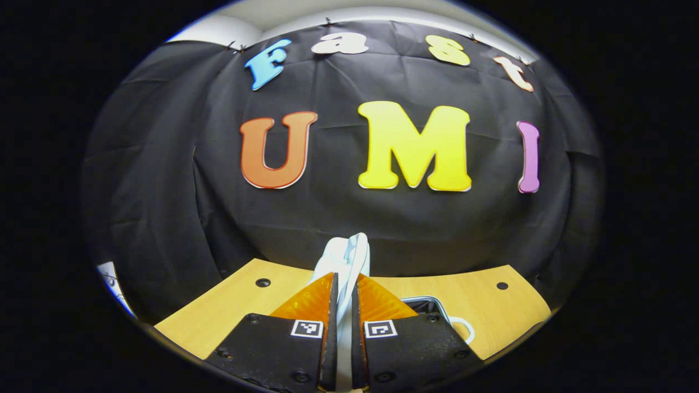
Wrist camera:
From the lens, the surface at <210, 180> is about 20.1 in away.
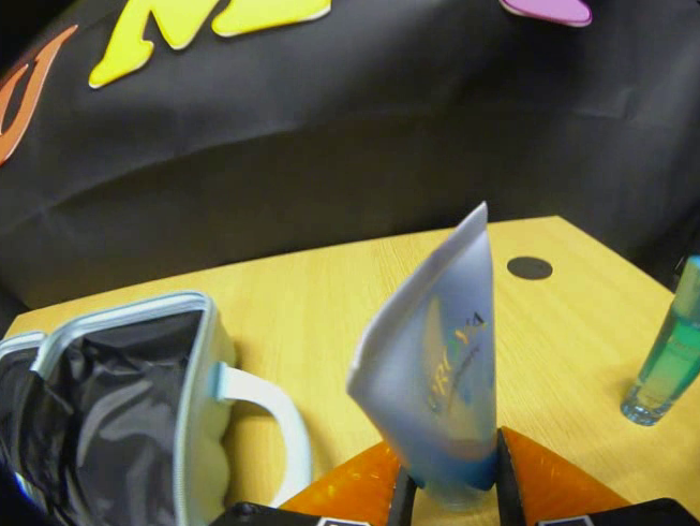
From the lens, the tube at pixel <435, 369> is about 3.0 in away.
